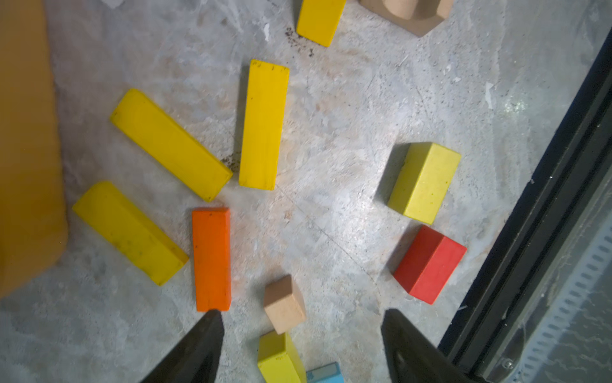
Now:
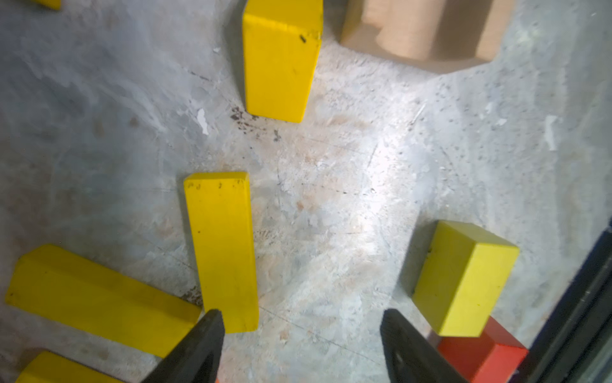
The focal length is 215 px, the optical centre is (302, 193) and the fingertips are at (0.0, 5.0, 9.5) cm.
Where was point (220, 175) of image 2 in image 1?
[272, 65]
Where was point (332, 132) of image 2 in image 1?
[347, 59]
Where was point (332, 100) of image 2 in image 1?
[350, 37]
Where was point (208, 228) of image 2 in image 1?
[259, 97]
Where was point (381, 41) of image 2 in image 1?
[384, 0]
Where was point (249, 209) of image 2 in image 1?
[285, 98]
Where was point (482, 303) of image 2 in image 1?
[435, 193]
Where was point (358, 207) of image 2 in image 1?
[357, 118]
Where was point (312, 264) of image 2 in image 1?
[318, 157]
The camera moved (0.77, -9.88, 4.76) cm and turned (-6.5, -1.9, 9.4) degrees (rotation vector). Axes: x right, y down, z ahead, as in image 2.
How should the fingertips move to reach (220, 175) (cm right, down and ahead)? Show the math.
Match in image 1: (272, 65)
Lens distortion: small, but non-square pixels can throw off triangulation
Depth by eye ≈ 10.9 cm
Right of the camera = (x - centre x) * depth / focal length = (220 - 302) * 10.9 / 215 = -4.2 cm
Down from the camera = (y - centre y) * depth / focal length = (175 - 193) * 10.9 / 215 = -0.9 cm
Offset = (right, down, depth) - fingertips = (-4.2, -0.9, 10.9) - (0.0, 5.0, 9.5) = (-4.2, -5.9, 1.4) cm
Is that point where the fingertips would close? no
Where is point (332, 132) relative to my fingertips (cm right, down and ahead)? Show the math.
Match in image 1: (347, 59)
Lens distortion: small
Without the rotation = (347, 59) rotated by (6.5, 1.9, -9.4) degrees = (332, 15)
Parallax in y = 15 - 132 = -117 px
Pixels from centre = 15 - 193 = -178 px
Depth = (focal length * move down - pixels from centre * move ahead) / parallax = (215 * (-9.88) - (-178) * 4.76) / (-117) = (-2124.2 - (-847.28)) / (-117) = -1276.92 / (-117) = 10.9 cm
Right of the camera ≈ 1.5 cm
Down from the camera ≈ -2.9 cm
Offset = (right, down, depth) - fingertips = (1.5, -2.9, 10.9) - (0.0, 5.0, 9.5) = (1.5, -7.9, 1.4) cm
Is that point where the fingertips would close? no
